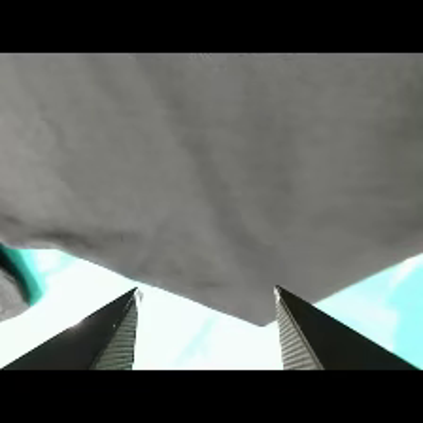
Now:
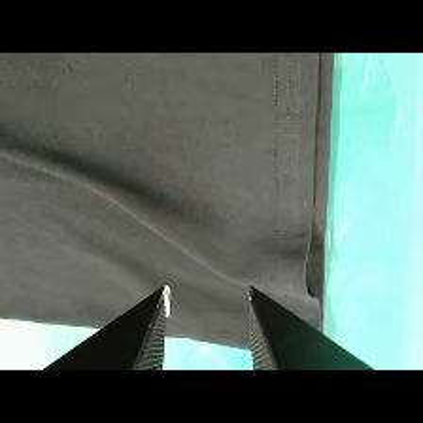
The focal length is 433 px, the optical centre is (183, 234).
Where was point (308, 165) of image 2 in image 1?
out of view
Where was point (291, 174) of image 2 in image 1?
out of view
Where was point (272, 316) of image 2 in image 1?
on the gripper
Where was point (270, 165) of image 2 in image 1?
out of view
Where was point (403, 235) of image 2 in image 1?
out of view
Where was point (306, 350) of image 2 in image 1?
on the gripper
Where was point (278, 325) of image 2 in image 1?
on the gripper
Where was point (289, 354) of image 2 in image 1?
on the gripper
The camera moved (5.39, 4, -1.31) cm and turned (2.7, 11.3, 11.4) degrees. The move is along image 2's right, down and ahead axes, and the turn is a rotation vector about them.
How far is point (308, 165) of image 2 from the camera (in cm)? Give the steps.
Same point in image 1: out of view, so can't triangulate
Estimated depth ~ 25.6 cm
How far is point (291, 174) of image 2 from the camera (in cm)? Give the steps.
Same point in image 1: out of view, so can't triangulate
Estimated depth ~ 26.1 cm
